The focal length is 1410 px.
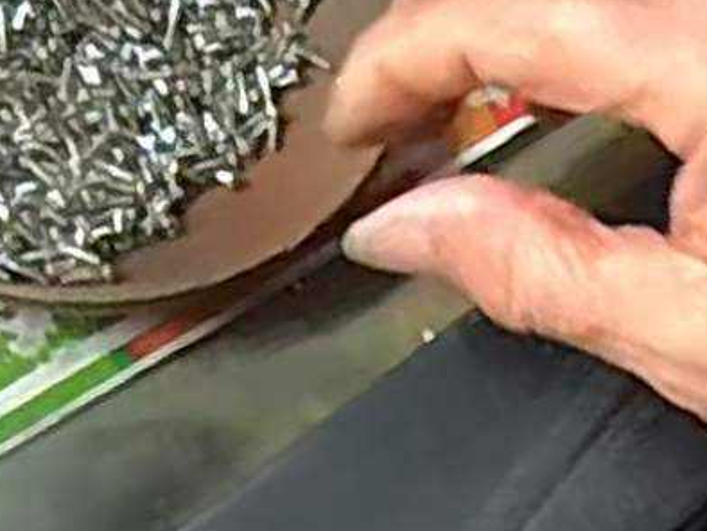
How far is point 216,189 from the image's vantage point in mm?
261

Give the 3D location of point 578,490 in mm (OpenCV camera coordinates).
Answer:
(38, 38, 239)

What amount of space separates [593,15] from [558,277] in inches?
1.54

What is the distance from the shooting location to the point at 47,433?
0.239 metres

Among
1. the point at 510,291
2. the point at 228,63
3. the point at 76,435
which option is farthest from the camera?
the point at 228,63

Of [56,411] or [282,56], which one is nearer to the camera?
[56,411]

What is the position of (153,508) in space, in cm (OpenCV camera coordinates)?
(-3.3, 4.0, 23.4)

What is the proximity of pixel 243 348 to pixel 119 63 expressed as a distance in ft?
0.194

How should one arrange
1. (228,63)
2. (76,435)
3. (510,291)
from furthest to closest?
(228,63), (76,435), (510,291)

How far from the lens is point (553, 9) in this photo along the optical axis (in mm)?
193

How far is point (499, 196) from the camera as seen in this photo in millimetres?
213

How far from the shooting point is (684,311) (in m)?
0.201

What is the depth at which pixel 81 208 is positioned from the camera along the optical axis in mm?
250

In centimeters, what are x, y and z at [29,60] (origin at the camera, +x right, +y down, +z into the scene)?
(-6.0, -3.8, 25.7)

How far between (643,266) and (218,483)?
82 mm

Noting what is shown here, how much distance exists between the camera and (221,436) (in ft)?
0.801

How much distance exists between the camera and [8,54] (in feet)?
0.837

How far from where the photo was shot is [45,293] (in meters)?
0.240

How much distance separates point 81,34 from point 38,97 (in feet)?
0.052

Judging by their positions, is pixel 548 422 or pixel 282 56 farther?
pixel 282 56
